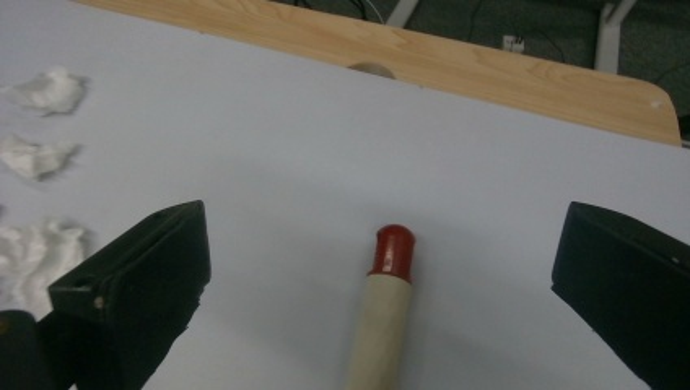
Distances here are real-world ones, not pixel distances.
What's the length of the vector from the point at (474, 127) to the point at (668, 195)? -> 0.126 meters.
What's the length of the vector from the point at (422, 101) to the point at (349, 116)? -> 0.058 meters.
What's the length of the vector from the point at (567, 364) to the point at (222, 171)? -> 0.222 meters.
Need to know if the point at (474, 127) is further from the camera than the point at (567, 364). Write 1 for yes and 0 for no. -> 1
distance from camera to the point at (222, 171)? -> 0.233 meters.
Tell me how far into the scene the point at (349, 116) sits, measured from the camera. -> 0.259 meters.
